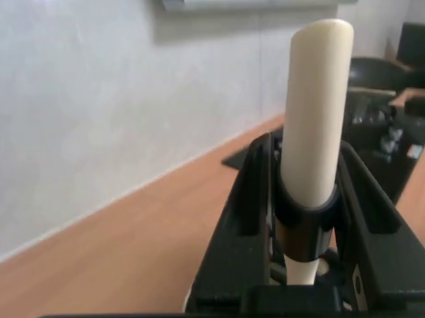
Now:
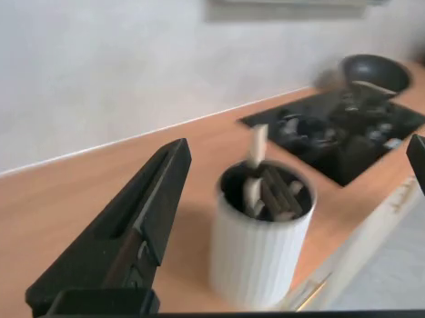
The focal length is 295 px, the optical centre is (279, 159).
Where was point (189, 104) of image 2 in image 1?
[151, 155]
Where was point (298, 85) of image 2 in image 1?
[277, 107]
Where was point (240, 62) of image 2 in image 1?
[208, 89]
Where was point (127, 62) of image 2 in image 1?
[44, 114]
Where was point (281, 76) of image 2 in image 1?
[259, 99]
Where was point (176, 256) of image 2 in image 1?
out of view
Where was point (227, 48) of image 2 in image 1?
[189, 74]
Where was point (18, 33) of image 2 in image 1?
out of view
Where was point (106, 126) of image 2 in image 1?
[29, 214]
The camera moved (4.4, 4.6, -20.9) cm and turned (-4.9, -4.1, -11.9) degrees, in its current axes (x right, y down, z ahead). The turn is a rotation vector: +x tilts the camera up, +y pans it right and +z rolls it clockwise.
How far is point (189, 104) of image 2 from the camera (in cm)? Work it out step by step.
Match in image 1: (151, 155)
Lens distortion: small
Corrected for the turn = (151, 155) rotated by (4.9, 4.1, 11.9) degrees = (180, 107)
Disparity in x = 180 − 189 = -9 px, too small to triangulate
Estimated depth ≈ 86.0 cm
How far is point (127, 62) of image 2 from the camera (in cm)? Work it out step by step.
Match in image 1: (44, 114)
Lens distortion: too large to triangulate
Estimated depth ≈ 66.5 cm
